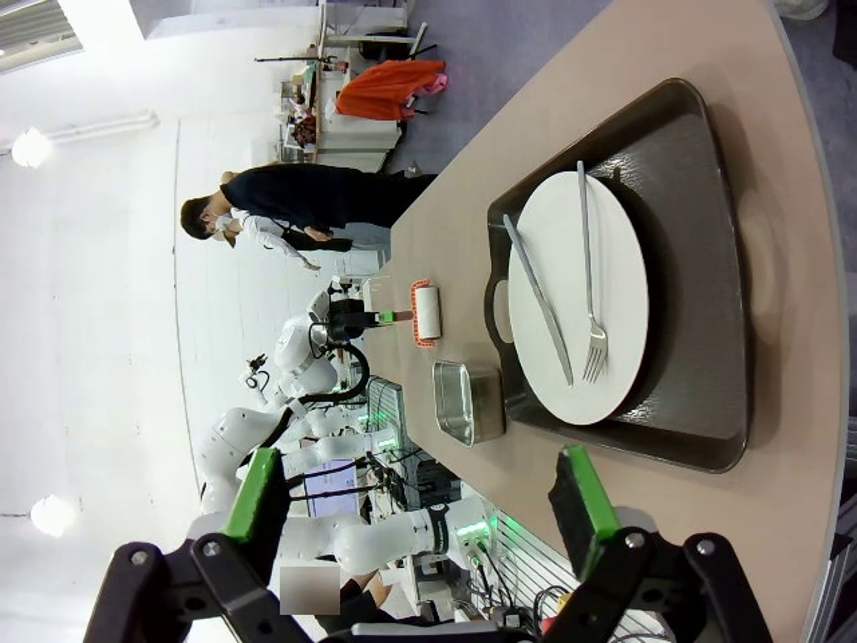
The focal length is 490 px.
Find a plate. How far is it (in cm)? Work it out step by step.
Pixel: (549, 224)
Opposite edges: (579, 193), (579, 423)
Span in the image = 423 − 193 = 230 px
Physical span ≈ 23.5 cm
Distance from the camera = focal length × physical span ÷ span in the image = 490 × 23.5 ÷ 230 = 50.1 cm
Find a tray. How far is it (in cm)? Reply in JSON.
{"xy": [652, 153], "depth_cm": 36.7}
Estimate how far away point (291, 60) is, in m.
3.434
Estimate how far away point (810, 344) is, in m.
0.244
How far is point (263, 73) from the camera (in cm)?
360.0
